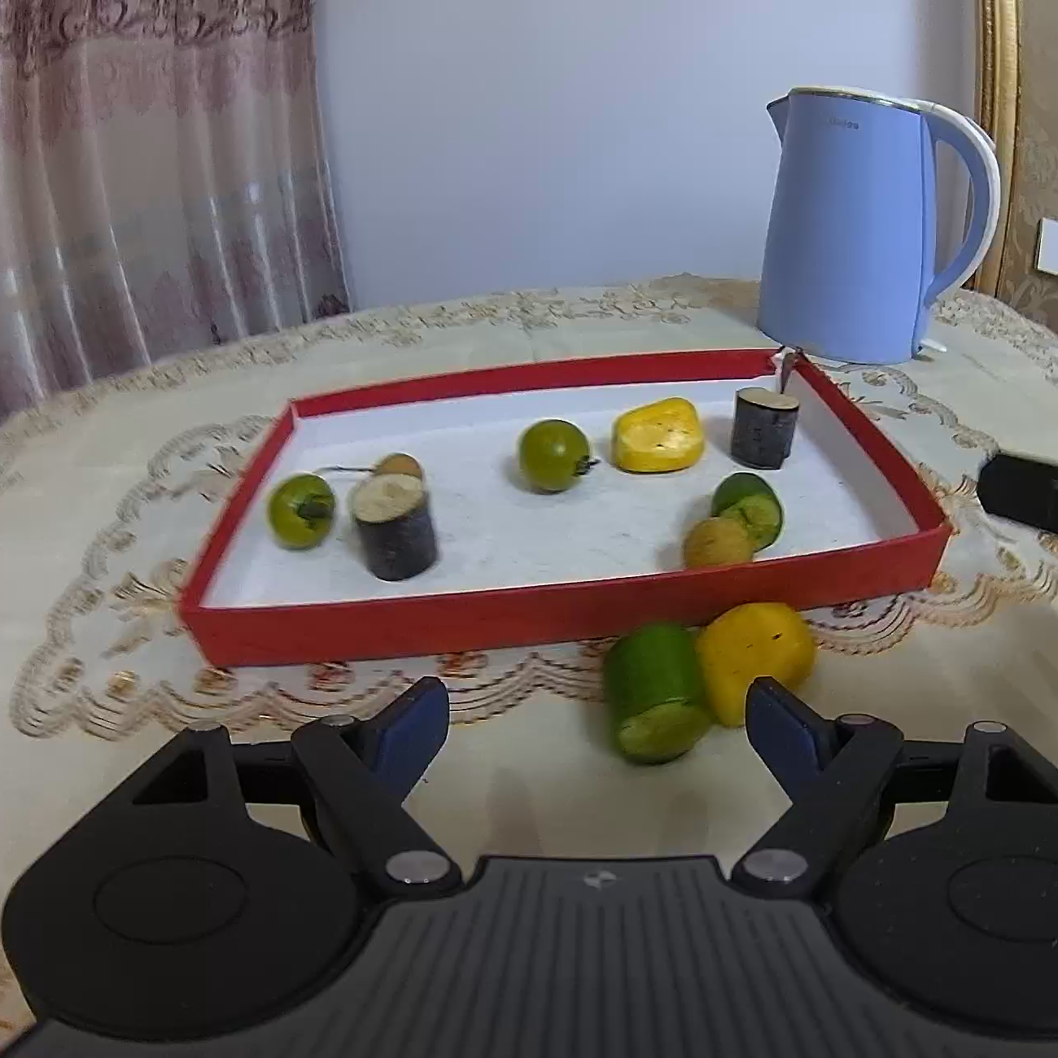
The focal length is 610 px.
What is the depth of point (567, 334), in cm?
48.3
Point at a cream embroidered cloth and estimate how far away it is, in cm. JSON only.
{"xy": [80, 516], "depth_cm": 30.0}
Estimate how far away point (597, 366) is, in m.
0.355
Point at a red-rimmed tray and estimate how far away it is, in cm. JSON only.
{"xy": [583, 563], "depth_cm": 25.9}
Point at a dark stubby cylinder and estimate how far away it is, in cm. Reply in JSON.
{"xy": [388, 504], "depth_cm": 23.5}
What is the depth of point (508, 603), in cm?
20.4
